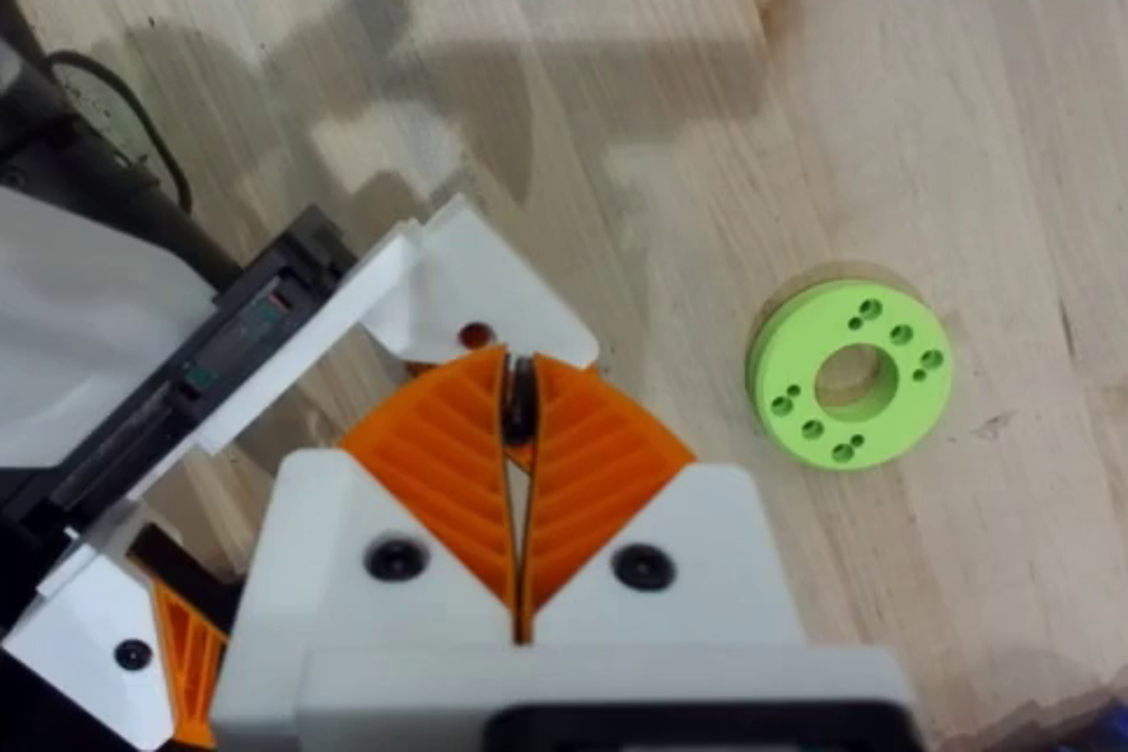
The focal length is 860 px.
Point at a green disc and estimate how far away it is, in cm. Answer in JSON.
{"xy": [848, 435], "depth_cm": 39.2}
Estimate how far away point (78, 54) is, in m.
0.363
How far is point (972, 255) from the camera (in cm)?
38.8
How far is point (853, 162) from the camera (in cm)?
37.6
